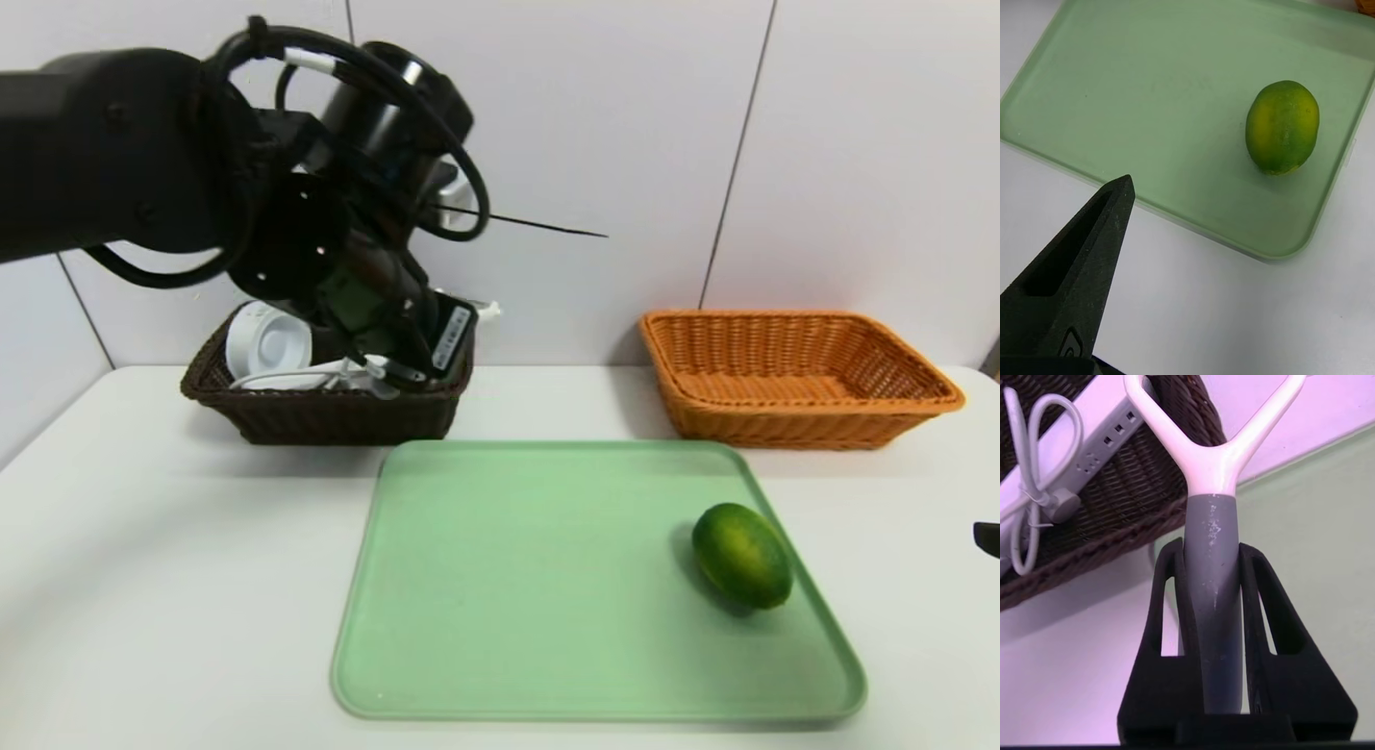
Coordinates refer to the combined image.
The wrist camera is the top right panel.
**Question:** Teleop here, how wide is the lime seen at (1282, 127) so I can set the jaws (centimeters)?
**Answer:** 6.1

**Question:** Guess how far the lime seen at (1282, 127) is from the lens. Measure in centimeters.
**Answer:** 29.1

